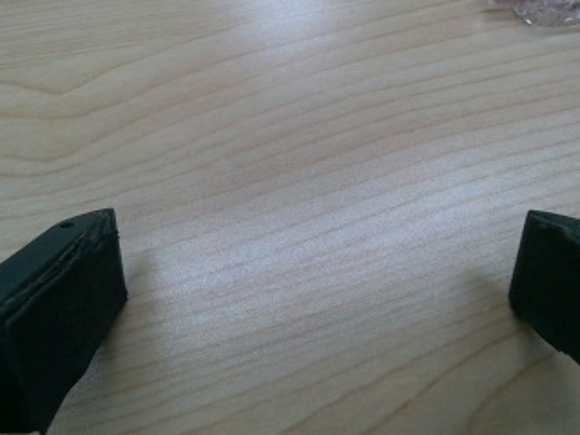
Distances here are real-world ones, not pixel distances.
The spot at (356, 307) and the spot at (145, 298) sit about 5.0 centimeters from each other.
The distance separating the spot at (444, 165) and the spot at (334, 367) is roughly 6.2 centimeters.
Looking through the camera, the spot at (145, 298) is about 9.3 centimeters away.
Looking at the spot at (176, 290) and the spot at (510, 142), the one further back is the spot at (510, 142).
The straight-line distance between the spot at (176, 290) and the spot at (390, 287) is 5.2 centimeters.
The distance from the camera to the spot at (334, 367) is 8.8 centimeters.
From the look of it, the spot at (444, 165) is 11.1 centimeters from the camera.
